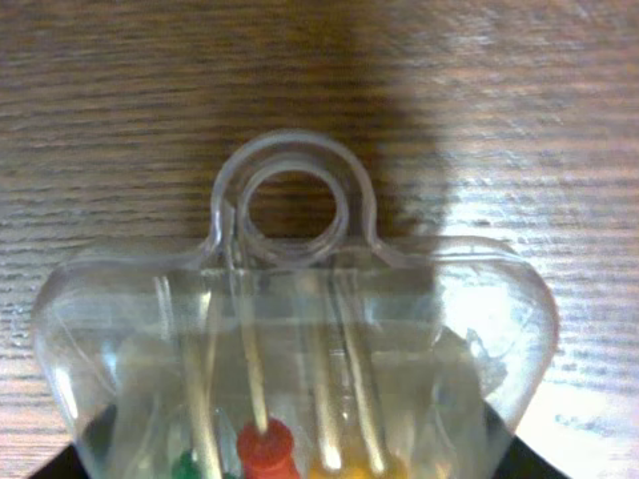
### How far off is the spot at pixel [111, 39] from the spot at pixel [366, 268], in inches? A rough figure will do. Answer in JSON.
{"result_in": 2}

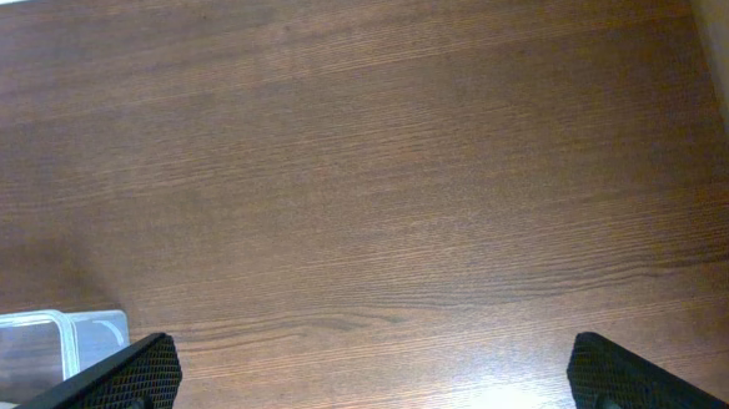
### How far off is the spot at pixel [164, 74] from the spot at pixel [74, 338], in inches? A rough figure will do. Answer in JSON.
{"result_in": 11}

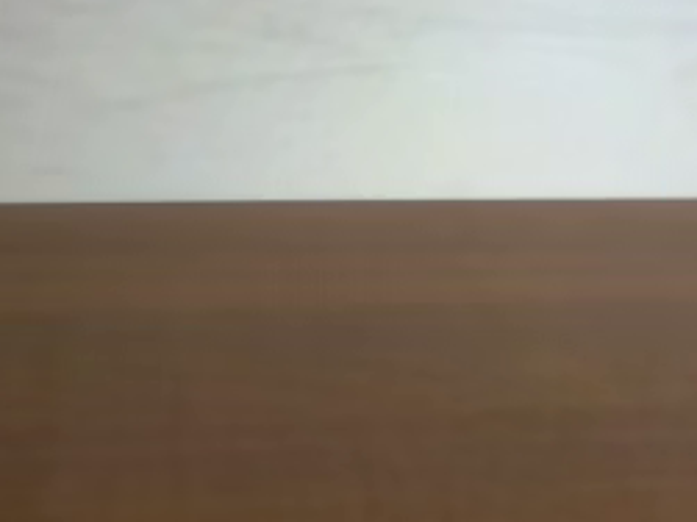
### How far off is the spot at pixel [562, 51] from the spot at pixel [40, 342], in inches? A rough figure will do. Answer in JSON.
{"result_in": 16}

